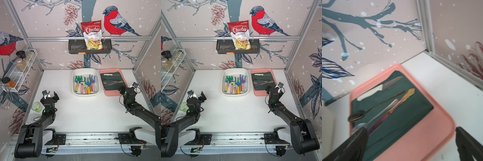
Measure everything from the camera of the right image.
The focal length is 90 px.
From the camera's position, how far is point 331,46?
0.411m

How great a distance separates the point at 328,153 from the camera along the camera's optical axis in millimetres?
281

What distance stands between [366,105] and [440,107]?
10.73 inches

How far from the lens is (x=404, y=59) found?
0.557m

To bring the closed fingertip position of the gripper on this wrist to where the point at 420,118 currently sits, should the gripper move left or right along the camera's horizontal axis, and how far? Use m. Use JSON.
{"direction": "right", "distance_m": 0.043}

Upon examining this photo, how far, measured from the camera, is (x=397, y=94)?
0.345 m

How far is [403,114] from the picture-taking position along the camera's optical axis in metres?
0.279

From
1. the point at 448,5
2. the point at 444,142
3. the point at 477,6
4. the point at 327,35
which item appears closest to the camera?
the point at 444,142

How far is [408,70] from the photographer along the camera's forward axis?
0.431m

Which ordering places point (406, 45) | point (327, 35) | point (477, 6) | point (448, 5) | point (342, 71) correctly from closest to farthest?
point (477, 6)
point (448, 5)
point (327, 35)
point (342, 71)
point (406, 45)

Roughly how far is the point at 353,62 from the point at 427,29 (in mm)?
426

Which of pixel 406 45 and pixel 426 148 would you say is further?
pixel 406 45

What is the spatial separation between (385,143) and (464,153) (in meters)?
0.209

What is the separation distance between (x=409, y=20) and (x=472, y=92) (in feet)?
1.432

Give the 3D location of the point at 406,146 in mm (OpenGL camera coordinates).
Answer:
(10, -154, -228)

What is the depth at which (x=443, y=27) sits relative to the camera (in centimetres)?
39.6

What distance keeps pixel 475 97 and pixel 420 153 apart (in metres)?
0.207

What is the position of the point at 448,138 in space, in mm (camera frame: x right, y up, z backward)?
(108, -126, -204)

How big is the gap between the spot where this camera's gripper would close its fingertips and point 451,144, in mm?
169

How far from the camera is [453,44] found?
38.9 centimetres

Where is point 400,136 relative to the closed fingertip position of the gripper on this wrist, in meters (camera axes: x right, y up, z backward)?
(-0.012, -0.088, -0.147)

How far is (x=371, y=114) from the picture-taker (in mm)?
325

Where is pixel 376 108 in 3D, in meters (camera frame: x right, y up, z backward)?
(-0.092, -0.094, -0.337)

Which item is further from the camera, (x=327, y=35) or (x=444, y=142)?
(x=327, y=35)

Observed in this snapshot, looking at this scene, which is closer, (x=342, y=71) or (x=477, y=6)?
(x=477, y=6)

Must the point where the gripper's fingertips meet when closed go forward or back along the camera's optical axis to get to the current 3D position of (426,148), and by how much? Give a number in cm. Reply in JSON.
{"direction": "forward", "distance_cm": 11.3}

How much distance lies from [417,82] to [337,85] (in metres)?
0.414
